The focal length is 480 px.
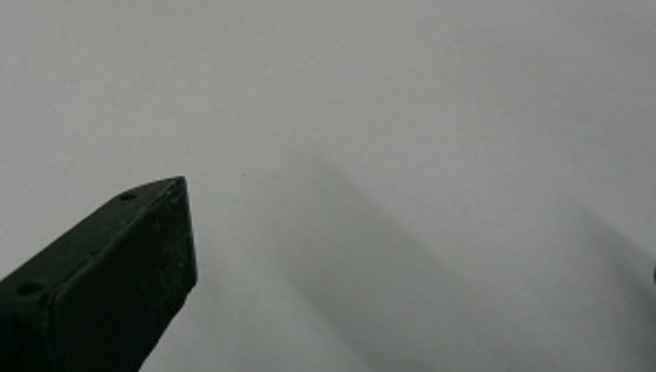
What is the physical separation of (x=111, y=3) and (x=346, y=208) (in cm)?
11.7

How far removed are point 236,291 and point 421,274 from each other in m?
0.047

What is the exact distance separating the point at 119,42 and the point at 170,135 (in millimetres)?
44

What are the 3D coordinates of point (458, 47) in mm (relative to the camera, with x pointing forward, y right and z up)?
(135, 38, 41)

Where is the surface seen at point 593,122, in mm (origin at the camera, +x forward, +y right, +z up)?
(117, 69, 17)

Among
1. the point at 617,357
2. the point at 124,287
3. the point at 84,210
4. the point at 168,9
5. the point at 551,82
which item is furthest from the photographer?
the point at 168,9

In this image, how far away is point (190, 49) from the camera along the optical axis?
15.7cm

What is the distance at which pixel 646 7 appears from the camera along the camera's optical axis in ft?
0.409

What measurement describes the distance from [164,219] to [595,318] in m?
0.092

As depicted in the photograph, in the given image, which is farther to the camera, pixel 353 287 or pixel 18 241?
pixel 18 241

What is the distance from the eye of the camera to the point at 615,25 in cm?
12.5

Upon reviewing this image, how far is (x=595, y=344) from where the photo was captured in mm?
101

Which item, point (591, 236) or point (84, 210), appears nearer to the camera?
point (591, 236)

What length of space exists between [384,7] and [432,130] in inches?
1.81

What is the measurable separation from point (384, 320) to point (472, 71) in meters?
0.072

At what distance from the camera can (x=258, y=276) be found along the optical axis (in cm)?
12.5

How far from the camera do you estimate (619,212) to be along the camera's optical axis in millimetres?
108

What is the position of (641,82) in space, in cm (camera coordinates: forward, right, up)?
(11.8, 8.4, 2.8)

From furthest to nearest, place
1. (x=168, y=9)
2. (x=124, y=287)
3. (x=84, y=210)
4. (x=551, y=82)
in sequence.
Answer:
(x=168, y=9) → (x=84, y=210) → (x=551, y=82) → (x=124, y=287)

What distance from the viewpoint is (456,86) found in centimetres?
13.0

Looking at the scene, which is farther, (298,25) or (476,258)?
(298,25)

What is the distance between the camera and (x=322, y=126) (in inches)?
5.35

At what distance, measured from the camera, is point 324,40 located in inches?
5.76
